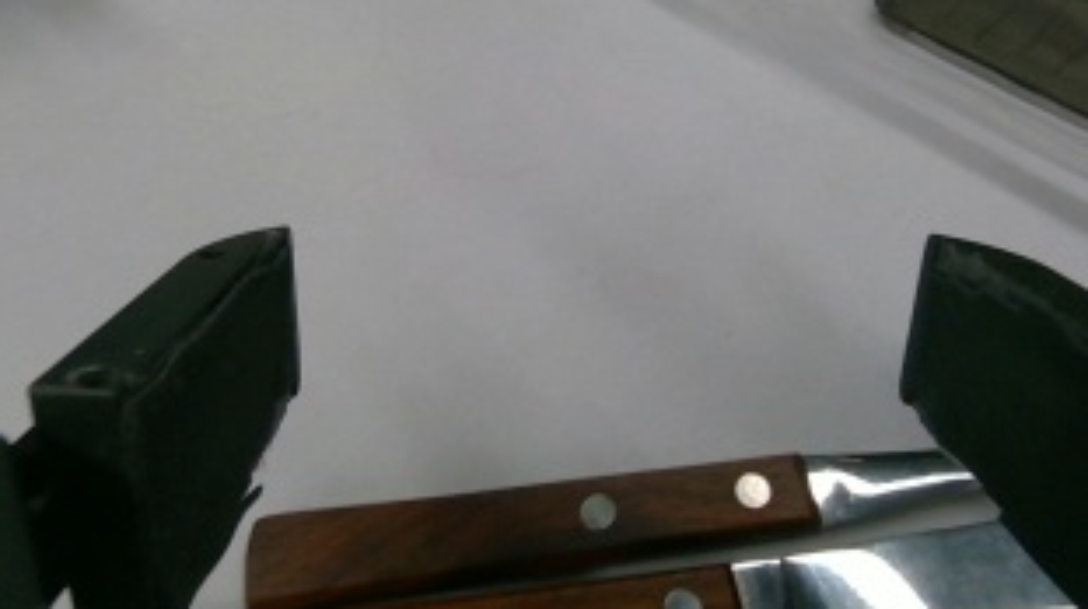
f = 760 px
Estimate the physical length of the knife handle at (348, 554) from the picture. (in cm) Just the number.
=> 9.6
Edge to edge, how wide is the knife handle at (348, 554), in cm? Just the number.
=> 1.4
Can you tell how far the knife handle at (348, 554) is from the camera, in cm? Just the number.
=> 12.8
